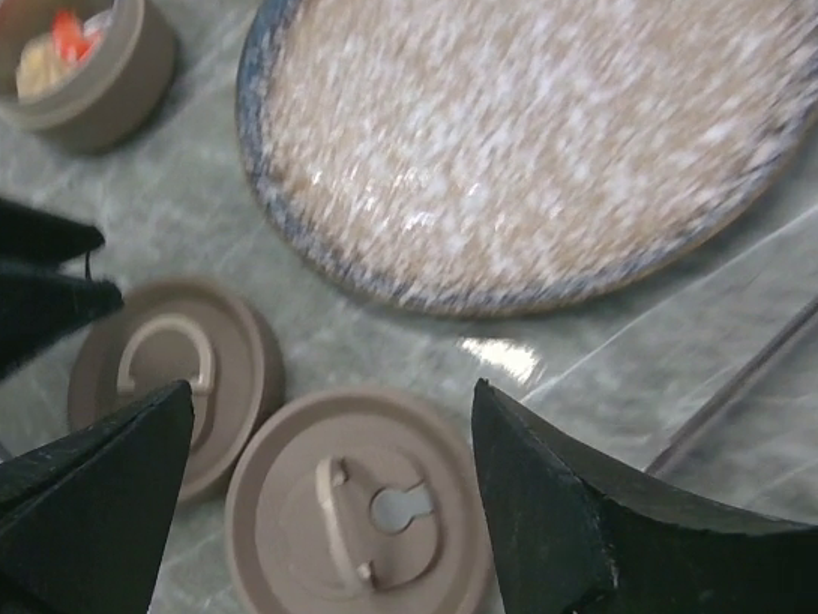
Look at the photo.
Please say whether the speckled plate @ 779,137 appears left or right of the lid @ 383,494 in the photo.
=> Right
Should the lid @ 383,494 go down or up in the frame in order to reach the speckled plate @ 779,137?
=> Up
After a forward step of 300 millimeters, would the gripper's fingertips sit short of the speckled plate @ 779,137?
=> No
